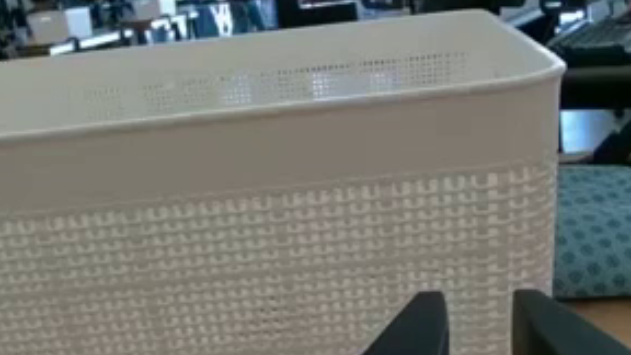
[INFO] estimated 3D distance, the spot at [614, 145] to the spot at [583, 224] (metres): 0.228
[INFO] point-to-point distance the spot at [152, 150]–the spot at [614, 345] (metres): 0.144
[INFO] camera depth of the spot at [614, 145] (metres): 0.719
[INFO] distance camera to the spot at [152, 150] (metres): 0.198
[INFO] depth to the spot at [583, 224] (metres): 0.532
[INFO] the spot at [614, 345] observed depth (metres): 0.080
